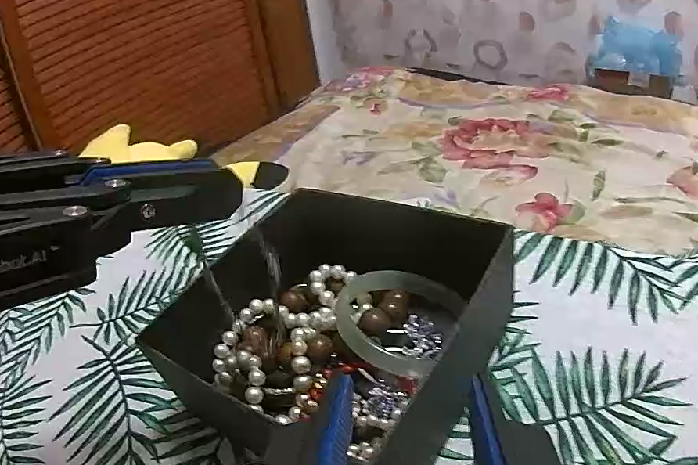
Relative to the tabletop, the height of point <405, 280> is 20 mm.
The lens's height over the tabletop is 184 mm.
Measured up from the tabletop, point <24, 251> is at 147 mm.
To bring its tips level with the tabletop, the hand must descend 74 mm.
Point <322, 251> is 22 mm above the tabletop.
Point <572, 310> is 0 mm above the tabletop.
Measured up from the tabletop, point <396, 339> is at 17 mm.
